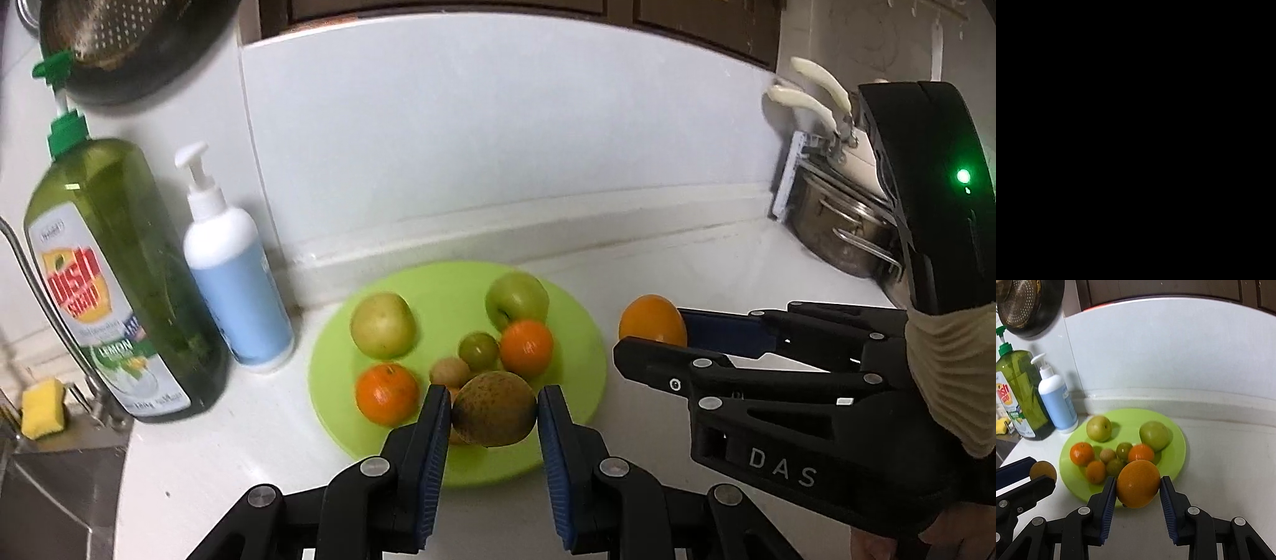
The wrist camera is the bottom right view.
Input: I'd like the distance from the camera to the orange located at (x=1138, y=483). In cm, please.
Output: 10.2
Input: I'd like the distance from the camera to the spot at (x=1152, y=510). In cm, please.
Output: 18.6
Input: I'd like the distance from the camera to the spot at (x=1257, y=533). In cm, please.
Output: 12.3
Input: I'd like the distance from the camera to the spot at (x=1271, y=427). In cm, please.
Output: 27.7
